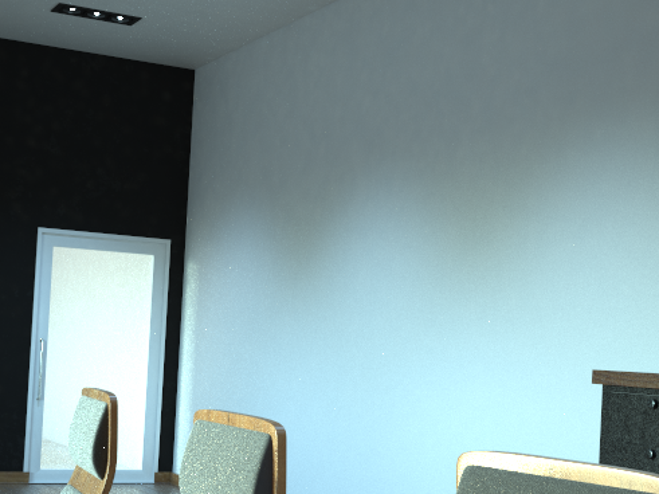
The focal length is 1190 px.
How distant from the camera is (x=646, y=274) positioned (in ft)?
18.3

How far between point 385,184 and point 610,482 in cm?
620

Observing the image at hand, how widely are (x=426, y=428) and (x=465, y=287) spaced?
0.89 m

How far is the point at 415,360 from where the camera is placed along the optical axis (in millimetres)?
7191

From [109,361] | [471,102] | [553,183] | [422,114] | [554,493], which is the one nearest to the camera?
[554,493]

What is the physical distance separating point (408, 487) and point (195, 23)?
410 cm

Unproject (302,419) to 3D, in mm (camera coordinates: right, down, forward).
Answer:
(-191, 1225, 8386)

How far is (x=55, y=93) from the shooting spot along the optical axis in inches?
399

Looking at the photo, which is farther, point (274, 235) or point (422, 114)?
point (274, 235)

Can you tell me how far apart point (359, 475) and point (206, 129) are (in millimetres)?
3953

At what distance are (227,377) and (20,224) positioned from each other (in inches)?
86.2

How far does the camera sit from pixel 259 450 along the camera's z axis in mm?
2092

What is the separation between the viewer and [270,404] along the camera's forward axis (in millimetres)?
8855

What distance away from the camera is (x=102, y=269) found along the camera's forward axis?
10271 mm

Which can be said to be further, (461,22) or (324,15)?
(324,15)

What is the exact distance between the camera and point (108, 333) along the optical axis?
1026 centimetres

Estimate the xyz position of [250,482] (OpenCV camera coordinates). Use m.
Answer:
(-0.14, 0.42, 2.08)

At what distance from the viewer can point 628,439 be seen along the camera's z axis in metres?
4.52

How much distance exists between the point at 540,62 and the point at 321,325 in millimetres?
2668

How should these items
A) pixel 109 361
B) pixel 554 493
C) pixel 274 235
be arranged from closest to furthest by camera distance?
pixel 554 493 < pixel 274 235 < pixel 109 361

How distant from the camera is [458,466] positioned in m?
1.73

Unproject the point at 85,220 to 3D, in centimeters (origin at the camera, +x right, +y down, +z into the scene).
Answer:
(-211, -22, 1020)

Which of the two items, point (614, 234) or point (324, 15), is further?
point (324, 15)
